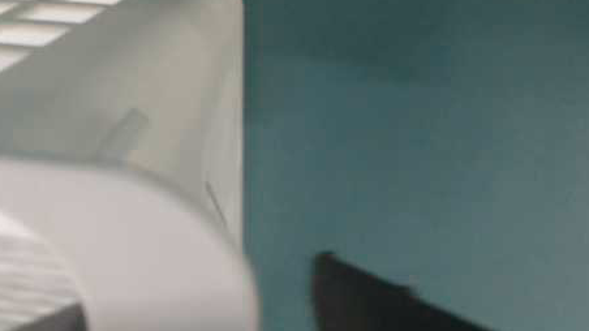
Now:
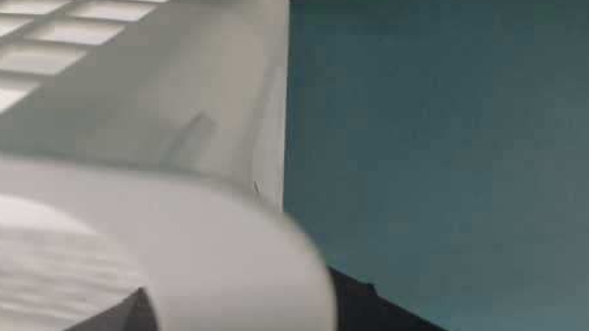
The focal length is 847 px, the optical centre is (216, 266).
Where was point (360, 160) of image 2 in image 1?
[315, 193]
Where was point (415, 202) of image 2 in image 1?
[374, 236]
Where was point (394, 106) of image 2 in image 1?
[349, 136]
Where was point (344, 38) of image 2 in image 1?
[295, 65]
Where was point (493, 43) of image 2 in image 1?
[451, 71]
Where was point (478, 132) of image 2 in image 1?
[439, 163]
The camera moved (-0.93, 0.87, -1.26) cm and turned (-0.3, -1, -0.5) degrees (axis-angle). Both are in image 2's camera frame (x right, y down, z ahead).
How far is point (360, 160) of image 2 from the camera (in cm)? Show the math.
Same point in image 1: (315, 193)
Lens distortion: small
Without the rotation = (315, 193) rotated by (0.3, 1, 0.5) degrees = (331, 189)
Shift in x = 331 - 360 = -29 px
Pixels from centre = 331 - 216 = 115 px
Depth = (focal length × move right - pixels from centre × move ahead) / shift = (847 × (-0.93) - 115 × (-1.26)) / (-29) = (-787.71 - (-144.9)) / (-29) = -642.81 / (-29) = 22.2 cm
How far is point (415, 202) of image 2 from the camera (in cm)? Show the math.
Same point in image 1: (374, 236)
Lens distortion: small
Without the rotation = (374, 236) rotated by (0.3, 1, 0.5) degrees = (390, 233)
Shift in y = 233 - 202 = 31 px
Pixels from centre = 233 - 266 = -33 px
Depth = (focal length × move down - pixels from centre × move ahead) / shift = (847 × 0.87 - (-33) × (-1.26)) / 31 = (736.89 - 41.58) / 31 = 695.31 / 31 = 22.4 cm
